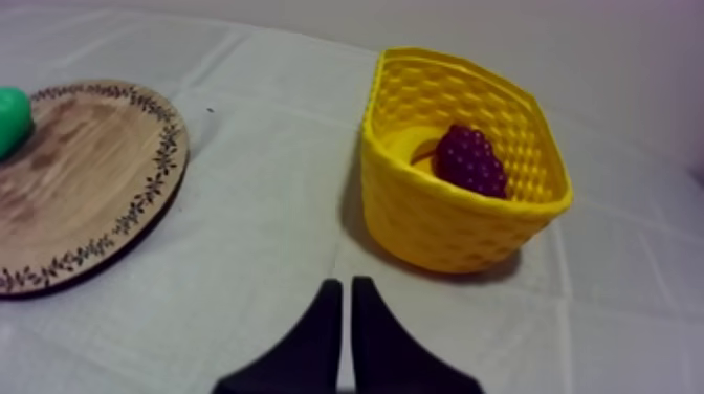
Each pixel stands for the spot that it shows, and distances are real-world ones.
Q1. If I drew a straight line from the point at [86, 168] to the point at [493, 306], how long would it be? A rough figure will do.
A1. ~40 cm

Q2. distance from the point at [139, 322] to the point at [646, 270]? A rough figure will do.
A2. ~53 cm

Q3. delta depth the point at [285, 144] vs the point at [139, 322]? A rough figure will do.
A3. ~17 cm

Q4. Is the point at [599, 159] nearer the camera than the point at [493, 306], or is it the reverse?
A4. the point at [493, 306]

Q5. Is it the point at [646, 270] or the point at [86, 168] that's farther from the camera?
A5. the point at [646, 270]

